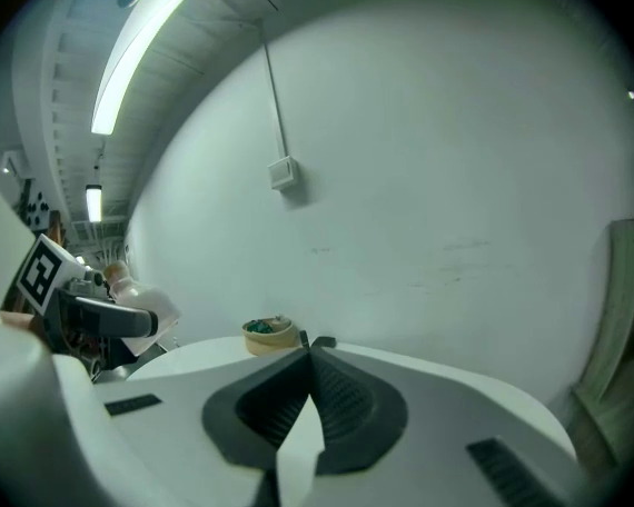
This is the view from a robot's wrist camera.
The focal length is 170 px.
Question: Along the viewing direction, how far away is the spot at pixel (279, 115) in centimeters? No need to be exact.
Answer: approx. 53 cm

Question: Compute the depth of the spot at pixel (425, 174) in camera coordinates. I need it in centimeters. No need to be exact.
Answer: approx. 38 cm

Question: Say which is nearer to the lens: the spot at pixel (455, 199) or the spot at pixel (322, 170).
Answer: the spot at pixel (455, 199)

Question: what is distance of the spot at pixel (313, 354) to the camera
I need it in centimeters. No need to be exact.
Answer: approx. 9 cm

Question: Compute the depth of the spot at pixel (283, 122) in camera coordinates. I need it in centimeters. No need to be exact.
Answer: approx. 53 cm

Question: What's the depth of the spot at pixel (225, 255) in this frame in centimeters? No need to be exact.
Answer: approx. 71 cm

